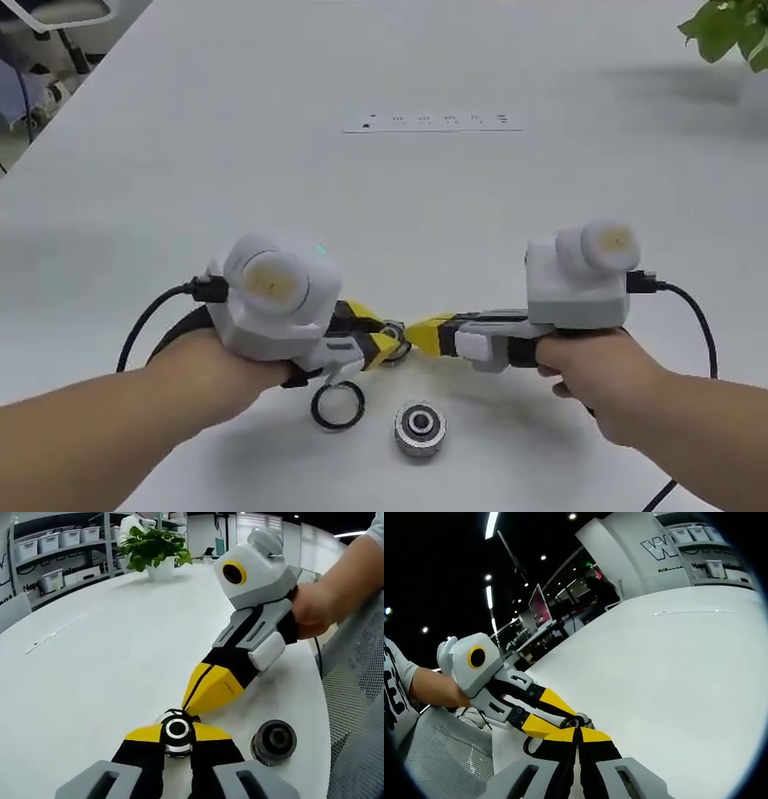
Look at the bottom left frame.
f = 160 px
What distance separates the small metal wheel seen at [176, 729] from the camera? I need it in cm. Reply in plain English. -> The small metal wheel seen at [176, 729] appears at a camera distance of 12.2 cm.
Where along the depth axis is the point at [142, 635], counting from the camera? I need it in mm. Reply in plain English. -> The depth of the point at [142, 635] is 281 mm.
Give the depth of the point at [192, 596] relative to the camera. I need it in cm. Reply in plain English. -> The point at [192, 596] sits 48.2 cm from the camera.
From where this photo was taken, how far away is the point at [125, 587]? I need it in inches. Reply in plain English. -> Relative to the camera, the point at [125, 587] sits at a depth of 26.1 in.
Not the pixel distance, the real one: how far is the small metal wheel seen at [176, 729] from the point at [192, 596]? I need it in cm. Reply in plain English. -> The distance separating the small metal wheel seen at [176, 729] and the point at [192, 596] is roughly 43.8 cm.
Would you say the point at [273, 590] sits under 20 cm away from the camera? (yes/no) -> Yes.
